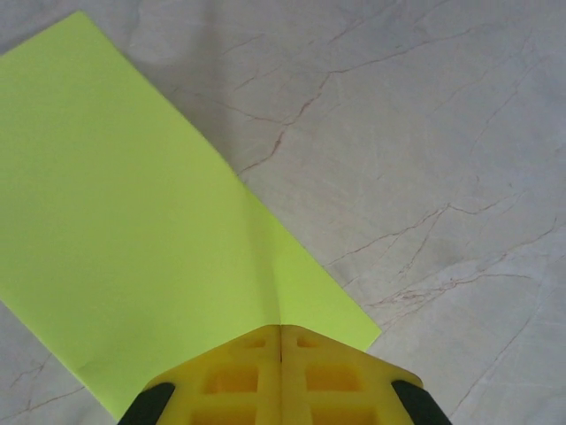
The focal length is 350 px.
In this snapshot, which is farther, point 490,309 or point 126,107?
point 490,309

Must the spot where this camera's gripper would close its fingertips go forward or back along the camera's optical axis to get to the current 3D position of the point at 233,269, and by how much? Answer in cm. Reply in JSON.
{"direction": "forward", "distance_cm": 5.1}

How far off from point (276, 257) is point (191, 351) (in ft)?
0.165

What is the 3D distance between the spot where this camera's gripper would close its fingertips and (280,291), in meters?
0.054

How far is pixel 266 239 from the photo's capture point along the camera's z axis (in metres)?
0.149

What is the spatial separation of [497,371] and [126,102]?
208 millimetres

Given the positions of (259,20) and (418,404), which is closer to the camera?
(418,404)

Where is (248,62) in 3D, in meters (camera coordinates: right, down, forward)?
(-0.013, -0.070, 0.159)

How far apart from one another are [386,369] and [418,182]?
12.0 centimetres

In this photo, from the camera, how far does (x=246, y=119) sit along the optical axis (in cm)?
15.5

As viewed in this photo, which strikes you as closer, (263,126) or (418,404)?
(418,404)

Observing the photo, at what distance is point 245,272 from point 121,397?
2.58 inches

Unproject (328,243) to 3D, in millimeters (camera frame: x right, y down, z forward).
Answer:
(22, 13, 155)

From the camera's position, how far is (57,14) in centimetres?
14.5

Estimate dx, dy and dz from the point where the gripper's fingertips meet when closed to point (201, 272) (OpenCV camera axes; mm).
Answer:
(-32, -11, 49)

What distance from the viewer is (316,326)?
0.485 ft

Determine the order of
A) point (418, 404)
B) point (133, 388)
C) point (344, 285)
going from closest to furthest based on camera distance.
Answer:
point (418, 404) < point (133, 388) < point (344, 285)

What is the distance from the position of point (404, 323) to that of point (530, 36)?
18.0 centimetres

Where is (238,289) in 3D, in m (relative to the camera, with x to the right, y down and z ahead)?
(-0.016, 0.031, 0.143)

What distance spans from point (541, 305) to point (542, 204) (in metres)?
0.053

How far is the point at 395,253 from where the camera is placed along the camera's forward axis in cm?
16.1

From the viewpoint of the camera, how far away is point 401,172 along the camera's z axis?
16.7cm

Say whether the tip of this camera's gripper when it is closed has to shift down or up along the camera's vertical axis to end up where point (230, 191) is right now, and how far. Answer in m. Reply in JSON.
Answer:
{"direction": "up", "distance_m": 0.045}

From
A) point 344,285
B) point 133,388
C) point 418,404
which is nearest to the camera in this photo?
point 418,404

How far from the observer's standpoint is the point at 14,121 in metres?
0.135

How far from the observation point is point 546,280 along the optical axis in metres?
0.176

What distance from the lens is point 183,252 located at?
141 millimetres
